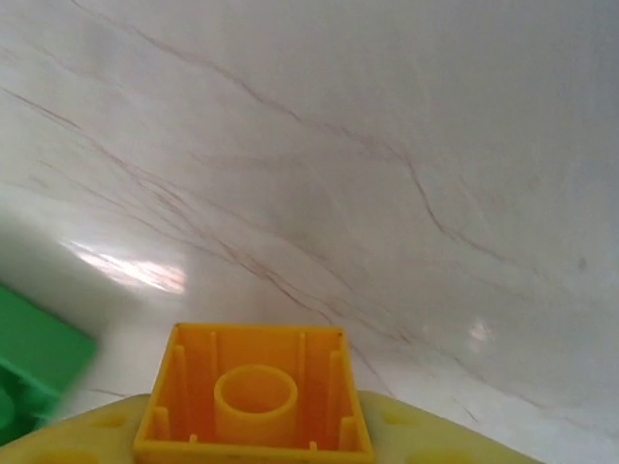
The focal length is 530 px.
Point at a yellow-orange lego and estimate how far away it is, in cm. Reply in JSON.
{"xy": [239, 399], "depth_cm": 8.5}
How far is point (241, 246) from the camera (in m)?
0.112
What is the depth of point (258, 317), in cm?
11.7
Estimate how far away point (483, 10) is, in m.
0.092
